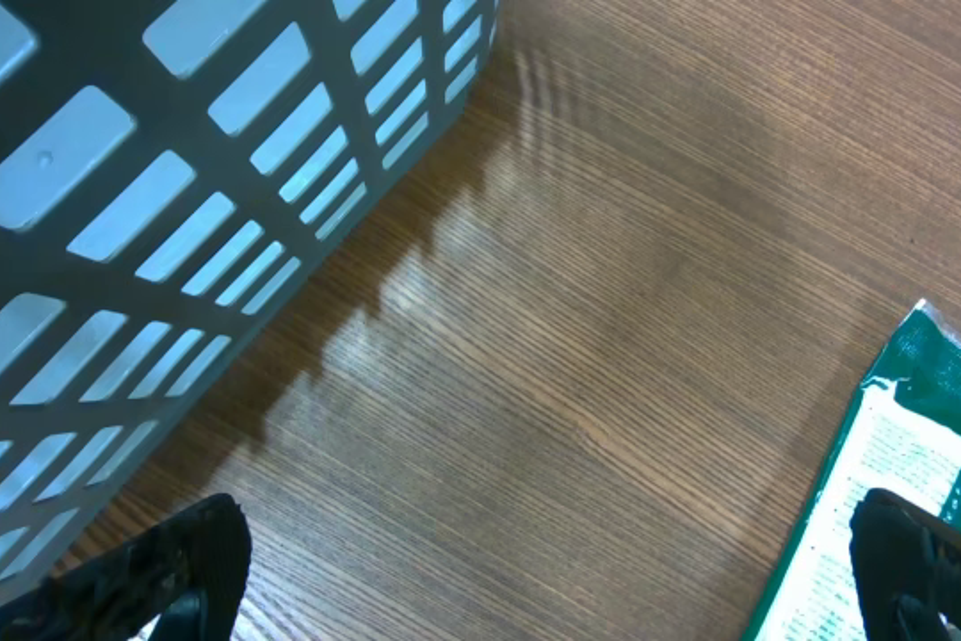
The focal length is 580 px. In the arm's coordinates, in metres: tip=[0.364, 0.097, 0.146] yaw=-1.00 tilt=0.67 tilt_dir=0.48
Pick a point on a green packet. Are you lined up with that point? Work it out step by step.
Green packet: pixel (960, 437)
Going straight down, the gripper lands at: (522, 476)
Error right in the image ≈ 0.196 m
Error up in the image ≈ 0.018 m
Image right, in the arm's axes = (cos(yaw), sin(yaw)) = (cos(-1.00), sin(-1.00)) = (0.540, -0.841)
Image up, in the arm's axes = (-sin(yaw), cos(yaw)) = (0.841, 0.540)
Move = error right × image right + error up × image up = 0.196 × (0.540, -0.841) + 0.018 × (0.841, 0.540) = (0.121, -0.155) m
New position = tip + move = (0.364, 0.097) + (0.121, -0.155) = (0.485, -0.058) m
Length of the move = √(0.121² + (-0.155)²) = 0.197 m
Lined up (within 0.02 m)? 0.197 ≥ 0.02, so no
